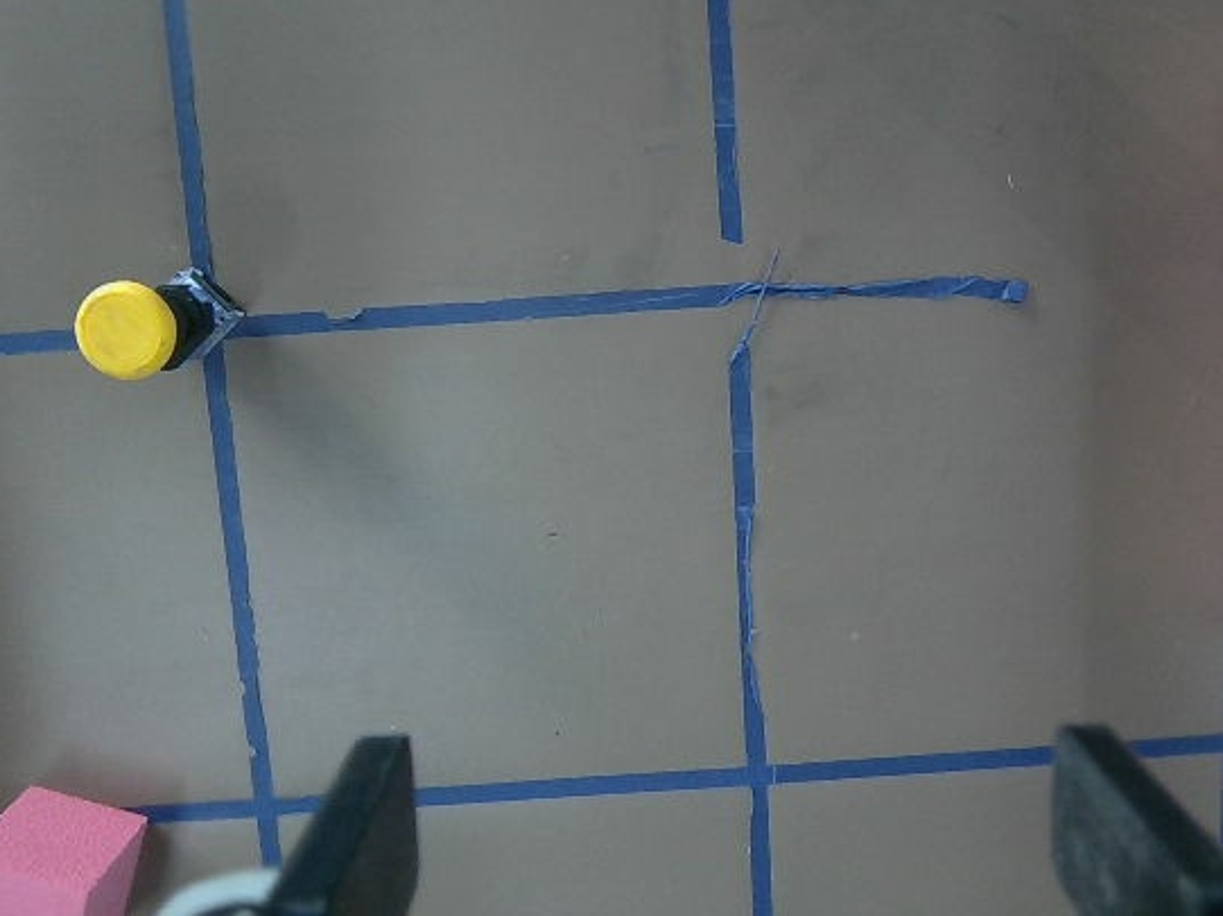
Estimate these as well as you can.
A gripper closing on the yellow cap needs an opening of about 38 millimetres.
